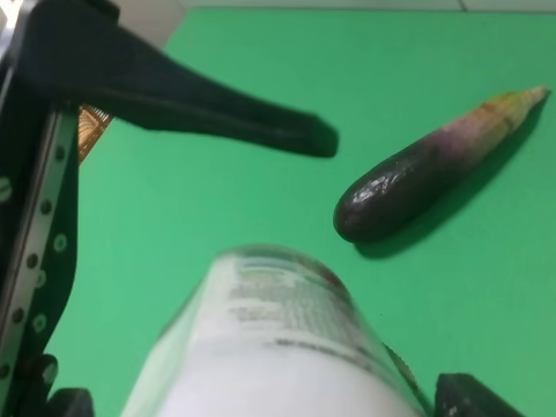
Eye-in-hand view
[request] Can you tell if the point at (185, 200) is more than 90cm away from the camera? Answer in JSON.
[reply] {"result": false}
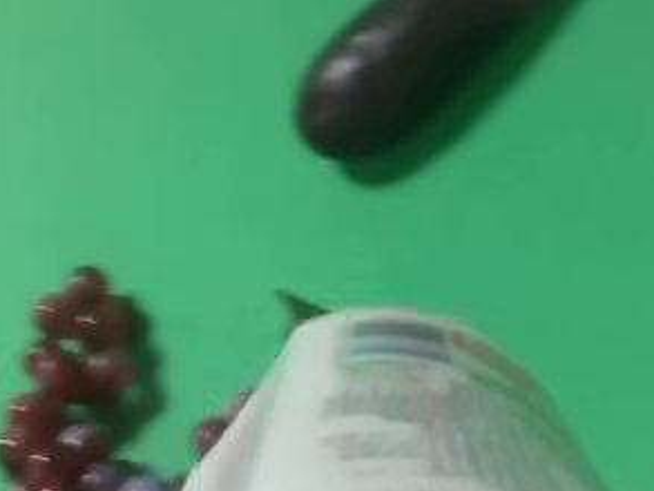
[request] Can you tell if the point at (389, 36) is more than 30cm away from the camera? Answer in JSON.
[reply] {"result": true}
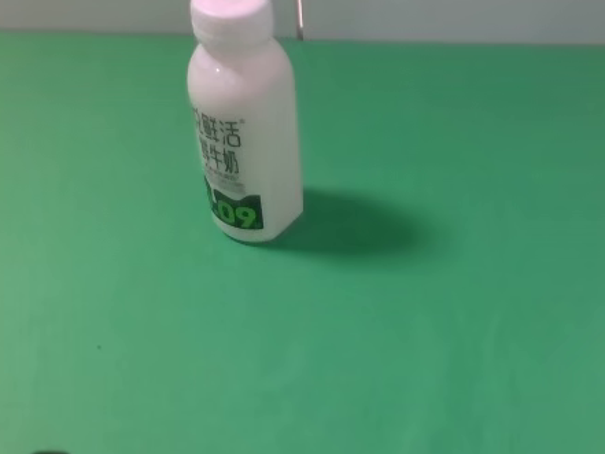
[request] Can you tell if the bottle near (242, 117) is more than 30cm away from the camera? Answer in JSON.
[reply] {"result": true}
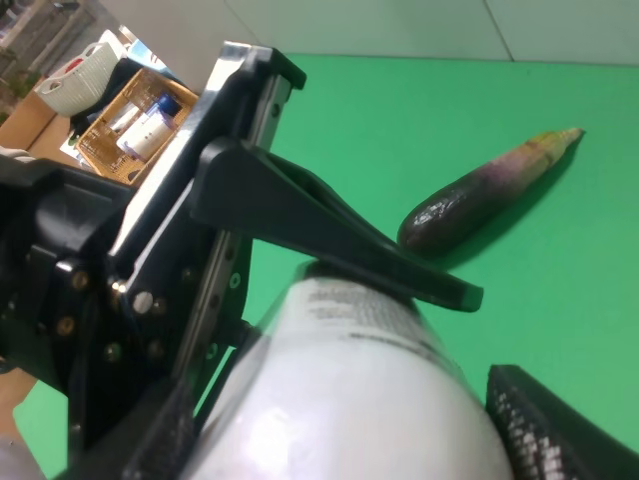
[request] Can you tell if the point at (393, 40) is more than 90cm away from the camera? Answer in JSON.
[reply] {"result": false}
